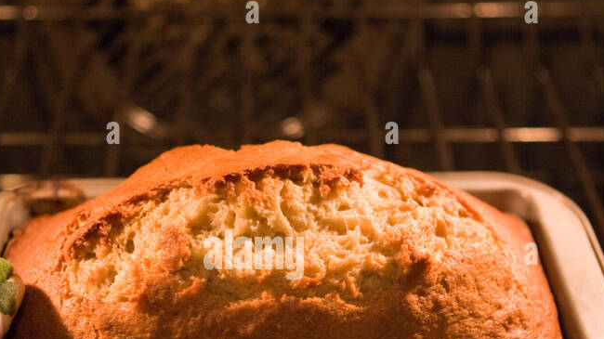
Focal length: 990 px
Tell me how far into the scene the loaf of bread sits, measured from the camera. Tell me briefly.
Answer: Roughly 0.364 m from the viewpoint.
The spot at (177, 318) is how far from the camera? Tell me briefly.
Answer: 0.363 m or so.
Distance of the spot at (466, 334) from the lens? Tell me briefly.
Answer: About 0.366 m.
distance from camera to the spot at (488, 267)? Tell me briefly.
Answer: 0.379 m, roughly.
